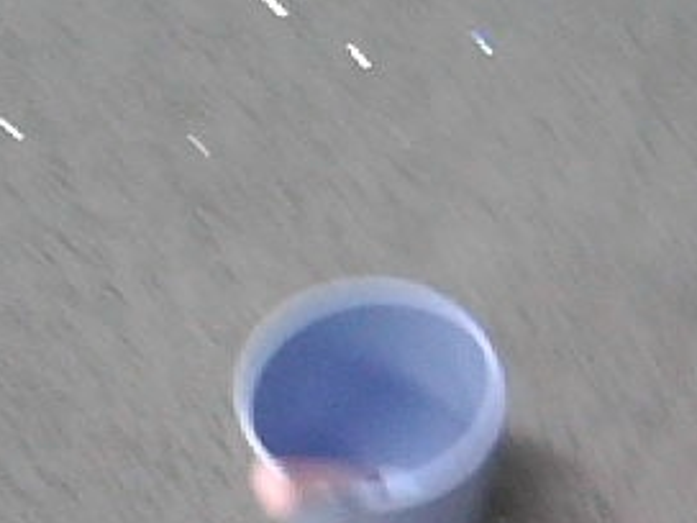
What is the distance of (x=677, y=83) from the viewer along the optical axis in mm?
598

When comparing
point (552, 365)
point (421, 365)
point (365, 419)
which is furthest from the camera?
point (552, 365)

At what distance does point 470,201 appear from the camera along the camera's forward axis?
0.56 meters

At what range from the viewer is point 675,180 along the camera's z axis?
56.1cm

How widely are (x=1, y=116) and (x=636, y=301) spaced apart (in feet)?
0.99

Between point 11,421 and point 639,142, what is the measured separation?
0.973 ft

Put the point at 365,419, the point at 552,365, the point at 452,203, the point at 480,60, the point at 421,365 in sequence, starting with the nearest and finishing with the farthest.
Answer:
the point at 421,365 < the point at 365,419 < the point at 552,365 < the point at 452,203 < the point at 480,60

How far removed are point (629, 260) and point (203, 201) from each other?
0.19 metres

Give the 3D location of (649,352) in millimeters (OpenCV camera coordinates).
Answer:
(122, 37, 504)

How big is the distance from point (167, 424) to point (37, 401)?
53mm

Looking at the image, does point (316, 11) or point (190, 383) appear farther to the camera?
point (316, 11)

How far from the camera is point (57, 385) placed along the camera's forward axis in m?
0.52

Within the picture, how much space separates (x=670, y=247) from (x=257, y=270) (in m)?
0.18

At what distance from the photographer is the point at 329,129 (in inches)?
23.30

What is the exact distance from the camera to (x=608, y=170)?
0.57 m

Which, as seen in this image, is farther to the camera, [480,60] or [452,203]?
[480,60]

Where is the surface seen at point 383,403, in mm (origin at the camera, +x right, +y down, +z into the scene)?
(12, 49, 438)

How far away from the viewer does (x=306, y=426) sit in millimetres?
420

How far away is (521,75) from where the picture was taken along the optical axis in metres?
0.61

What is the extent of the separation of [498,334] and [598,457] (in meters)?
0.07

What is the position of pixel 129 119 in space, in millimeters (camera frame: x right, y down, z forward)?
(-99, -65, 603)

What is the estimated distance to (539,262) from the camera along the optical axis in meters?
0.54

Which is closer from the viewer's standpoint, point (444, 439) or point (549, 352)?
point (444, 439)
